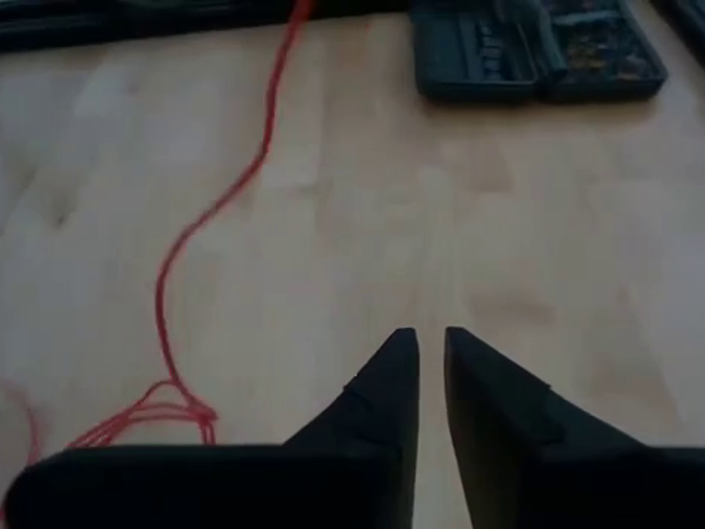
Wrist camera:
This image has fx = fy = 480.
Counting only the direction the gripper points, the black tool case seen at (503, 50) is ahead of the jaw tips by 12.6 inches.
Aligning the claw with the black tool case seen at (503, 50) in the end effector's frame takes 3.3 inches to the right and 3.3 inches up.
